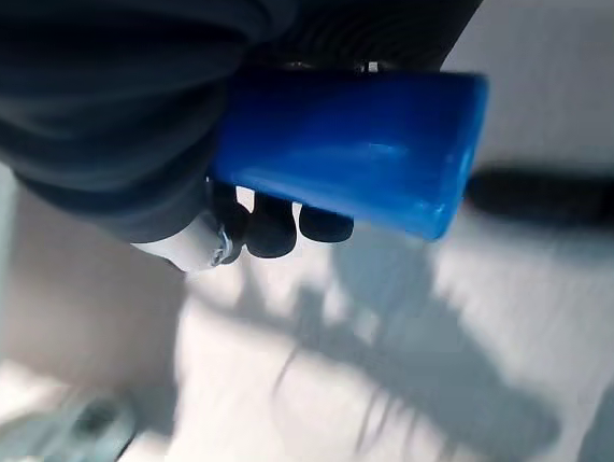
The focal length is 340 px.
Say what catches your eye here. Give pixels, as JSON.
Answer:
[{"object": "blue cylindrical plastic grip", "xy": [356, 150]}]

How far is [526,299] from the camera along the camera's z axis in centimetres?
35.8

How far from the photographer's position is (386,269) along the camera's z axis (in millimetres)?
384

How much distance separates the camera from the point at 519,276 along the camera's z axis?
0.362m

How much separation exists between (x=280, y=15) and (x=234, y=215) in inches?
2.74

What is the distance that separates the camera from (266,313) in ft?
1.307

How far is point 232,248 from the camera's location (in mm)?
122

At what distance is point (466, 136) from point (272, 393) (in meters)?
0.385

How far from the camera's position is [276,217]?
0.129 meters

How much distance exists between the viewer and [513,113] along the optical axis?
0.372m

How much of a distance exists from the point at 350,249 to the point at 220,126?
310 mm

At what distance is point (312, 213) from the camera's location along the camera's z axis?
0.437ft

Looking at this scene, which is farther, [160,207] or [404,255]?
[404,255]

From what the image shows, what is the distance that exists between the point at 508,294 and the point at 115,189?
390mm

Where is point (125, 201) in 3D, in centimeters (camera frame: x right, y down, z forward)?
(-3.8, -0.6, 6.9)

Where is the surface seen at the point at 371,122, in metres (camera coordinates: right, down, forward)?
(0.014, -0.024, 0.079)

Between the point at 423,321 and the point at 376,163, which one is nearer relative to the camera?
the point at 376,163

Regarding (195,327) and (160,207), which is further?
(195,327)
